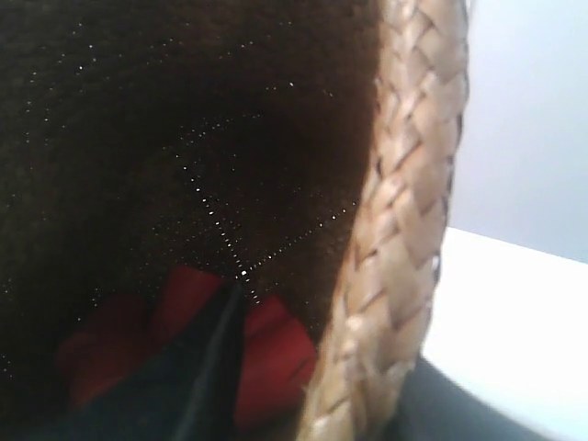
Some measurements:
excess range of the point at (571, 336) relative to the point at (222, 345)	353 mm
the point at (533, 168)/the point at (209, 424) closer to camera	the point at (209, 424)
the point at (222, 345) → the point at (524, 364) length	409 mm
closest between the point at (497, 122) and the point at (524, 364)	the point at (524, 364)
